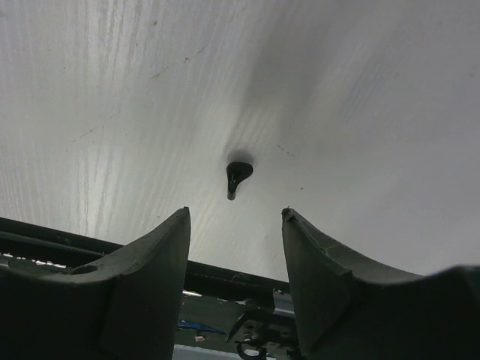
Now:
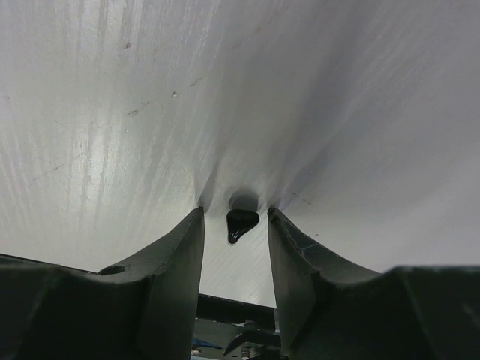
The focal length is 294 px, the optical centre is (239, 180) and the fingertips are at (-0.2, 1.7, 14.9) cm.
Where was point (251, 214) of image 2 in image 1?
[247, 166]
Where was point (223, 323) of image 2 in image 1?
[226, 301]
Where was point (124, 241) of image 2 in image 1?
[139, 203]
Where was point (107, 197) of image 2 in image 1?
[129, 157]
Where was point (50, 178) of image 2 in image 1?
[86, 139]
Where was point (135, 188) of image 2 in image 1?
[152, 147]
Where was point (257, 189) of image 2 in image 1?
[250, 143]
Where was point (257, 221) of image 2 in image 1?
[251, 171]
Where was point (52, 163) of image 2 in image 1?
[89, 125]
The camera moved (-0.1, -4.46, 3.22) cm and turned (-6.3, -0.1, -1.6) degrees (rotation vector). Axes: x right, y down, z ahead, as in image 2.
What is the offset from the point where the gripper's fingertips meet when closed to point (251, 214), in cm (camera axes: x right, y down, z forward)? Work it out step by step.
Match in image 1: (247, 166)
Lens distortion: small
Without the rotation = (247, 166) rotated by (6.3, 0.1, 1.6) degrees = (248, 134)
Parallax in y = 134 − 214 = -80 px
Pixels from centre = 134 − 180 = -46 px
Depth = (focal length × move down − pixels from centre × move ahead) / parallax = (294 × (-4.46) − (-46) × 3.22) / (-80) = (-1311.24 − (-148.12)) / (-80) = -1163.12 / (-80) = 14.5 cm
Right of the camera = (x − centre x) × depth / focal length = (251 − 239) × 14.5 / 294 = 0.6 cm
Down from the camera = (y − centre y) × depth / focal length = (214 − 180) × 14.5 / 294 = 1.7 cm
Offset = (right, down, depth) − fingertips = (0.6, 1.7, 14.5) − (-0.2, 1.7, 14.9) = (0.8, 0.0, -0.4) cm
Between the fingers? yes
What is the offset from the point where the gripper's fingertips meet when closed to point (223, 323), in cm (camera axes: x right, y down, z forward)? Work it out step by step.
Match in image 1: (226, 301)
Lens distortion: small
Without the rotation = (226, 301) rotated by (6.3, 0.1, 1.6) degrees = (224, 264)
Parallax in y = 264 − 323 = -59 px
Pixels from centre = 264 − 180 = 84 px
Depth = (focal length × move down − pixels from centre × move ahead) / parallax = (294 × (-4.46) − 84 × 3.22) / (-59) = (-1311.24 − 270.48) / (-59) = -1581.72 / (-59) = 26.8 cm
Right of the camera = (x − centre x) × depth / focal length = (223 − 239) × 26.8 / 294 = -1.5 cm
Down from the camera = (y − centre y) × depth / focal length = (323 − 180) × 26.8 / 294 = 13.0 cm
Offset = (right, down, depth) − fingertips = (-1.5, 13.0, 26.8) − (-0.2, 1.7, 14.9) = (-1.3, 11.3, 11.9) cm
Between the fingers? no
